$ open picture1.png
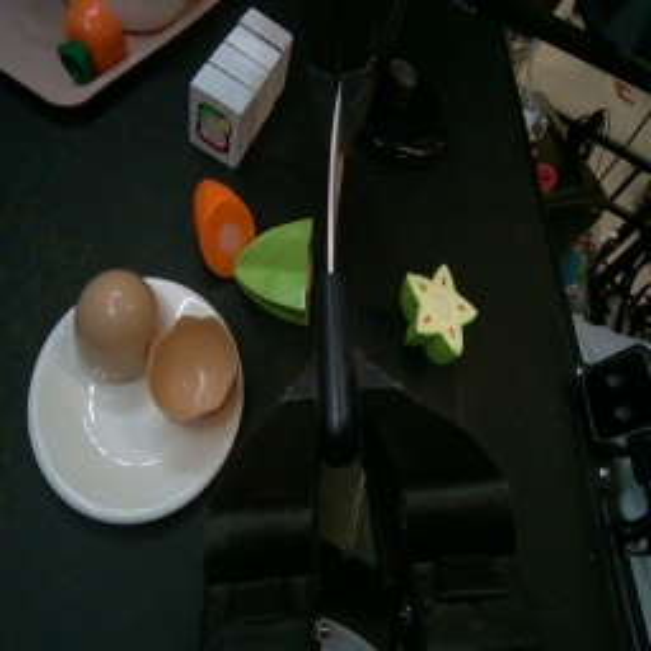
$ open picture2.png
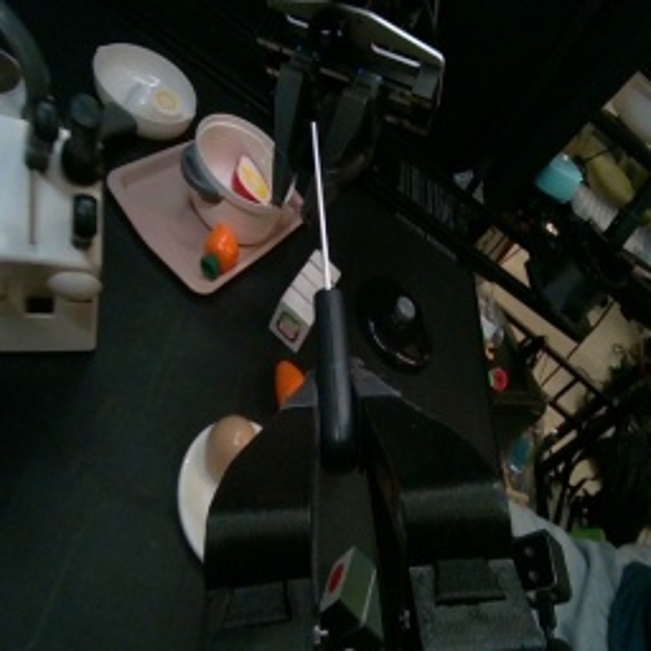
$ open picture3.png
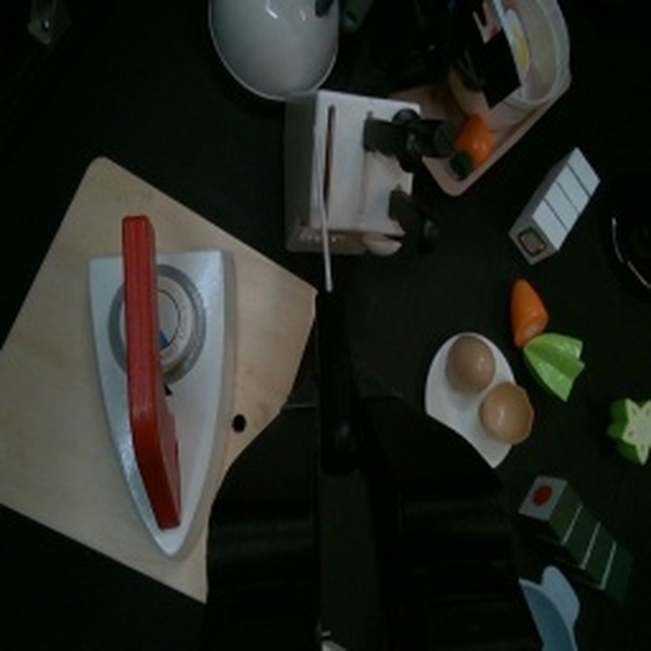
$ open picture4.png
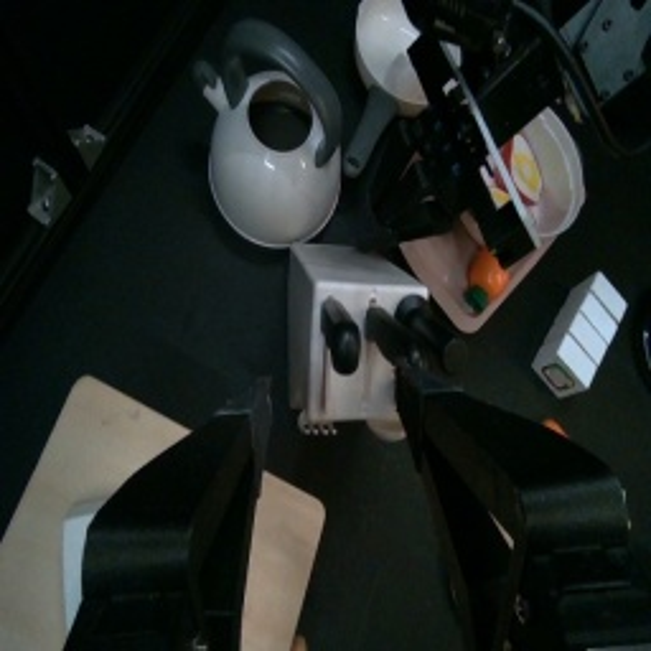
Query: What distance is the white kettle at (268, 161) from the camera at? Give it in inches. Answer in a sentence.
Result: I'd say 12.7 inches.
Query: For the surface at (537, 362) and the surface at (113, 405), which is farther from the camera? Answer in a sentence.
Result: The surface at (537, 362) is the farther one.
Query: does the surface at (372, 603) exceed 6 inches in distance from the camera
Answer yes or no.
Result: Yes.
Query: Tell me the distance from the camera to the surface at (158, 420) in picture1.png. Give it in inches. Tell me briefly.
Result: About 7.8 inches.
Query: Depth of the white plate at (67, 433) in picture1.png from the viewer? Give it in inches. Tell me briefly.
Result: 7.3 inches from the camera.
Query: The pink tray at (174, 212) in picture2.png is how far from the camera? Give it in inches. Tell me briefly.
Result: Maybe 16.9 inches.
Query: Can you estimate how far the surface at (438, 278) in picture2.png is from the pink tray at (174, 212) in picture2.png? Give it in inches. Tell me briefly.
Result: About 14.9 inches.
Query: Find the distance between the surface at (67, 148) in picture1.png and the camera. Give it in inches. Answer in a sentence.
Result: It's roughly 9.6 inches from the lens.
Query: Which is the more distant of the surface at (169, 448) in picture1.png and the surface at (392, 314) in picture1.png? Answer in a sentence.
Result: That would be the surface at (392, 314) in picture1.png.
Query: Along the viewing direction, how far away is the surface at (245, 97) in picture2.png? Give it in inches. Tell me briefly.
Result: 23.7 inches or so.
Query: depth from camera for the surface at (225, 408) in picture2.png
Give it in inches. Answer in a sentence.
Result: The depth is 13.9 inches.
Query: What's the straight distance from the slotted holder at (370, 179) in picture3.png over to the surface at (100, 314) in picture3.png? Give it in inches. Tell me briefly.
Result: Around 6.6 inches.
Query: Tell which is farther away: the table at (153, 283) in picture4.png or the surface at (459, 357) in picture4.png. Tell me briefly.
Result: The table at (153, 283) in picture4.png, by depth.
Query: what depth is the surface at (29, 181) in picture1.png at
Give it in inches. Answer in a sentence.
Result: That's 9.1 inches.
